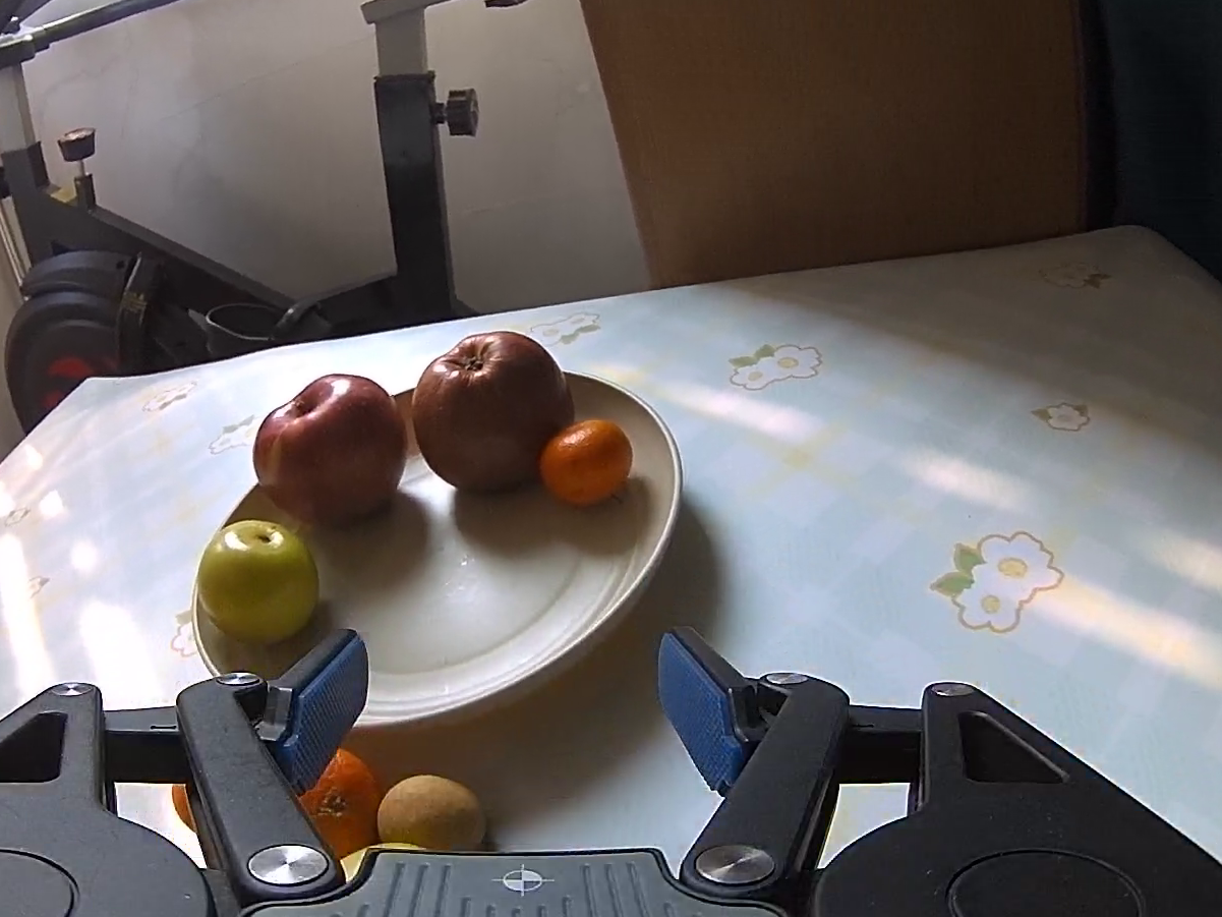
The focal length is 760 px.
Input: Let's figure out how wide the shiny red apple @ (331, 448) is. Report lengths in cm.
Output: 6.5
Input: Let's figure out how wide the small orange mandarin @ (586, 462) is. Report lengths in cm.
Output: 3.5
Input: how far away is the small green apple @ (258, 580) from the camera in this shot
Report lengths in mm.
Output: 261
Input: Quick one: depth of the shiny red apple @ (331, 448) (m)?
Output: 0.300
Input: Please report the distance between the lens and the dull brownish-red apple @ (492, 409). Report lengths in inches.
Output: 11.5
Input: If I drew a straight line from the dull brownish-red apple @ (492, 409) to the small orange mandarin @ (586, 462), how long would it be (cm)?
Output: 4.3
